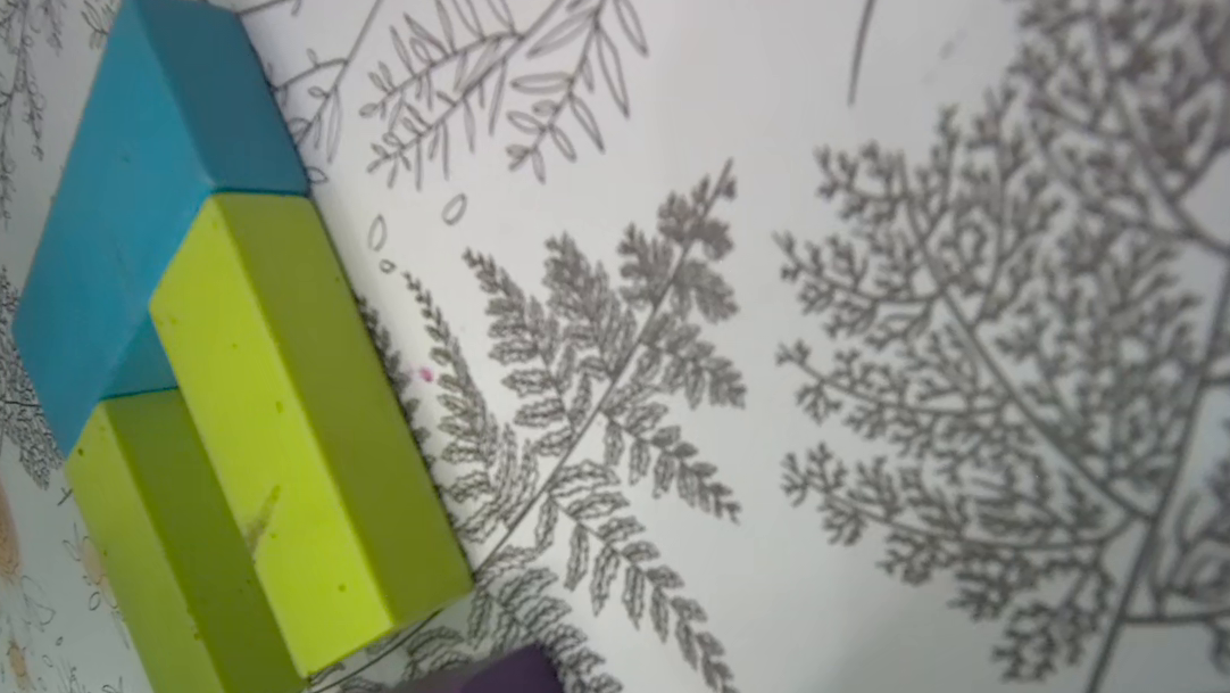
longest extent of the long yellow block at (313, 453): 5.9 cm.
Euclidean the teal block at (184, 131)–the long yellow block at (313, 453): 4.4 cm.
